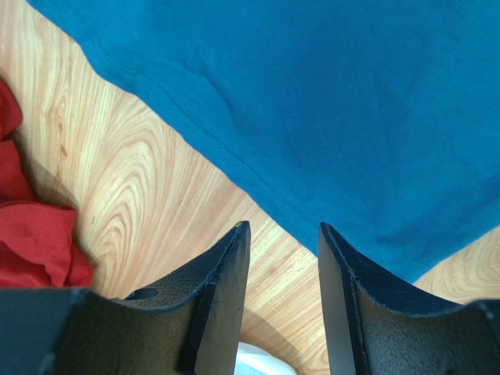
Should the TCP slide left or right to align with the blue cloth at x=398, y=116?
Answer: I'd say right.
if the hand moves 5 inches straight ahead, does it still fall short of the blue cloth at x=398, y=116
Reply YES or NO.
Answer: NO
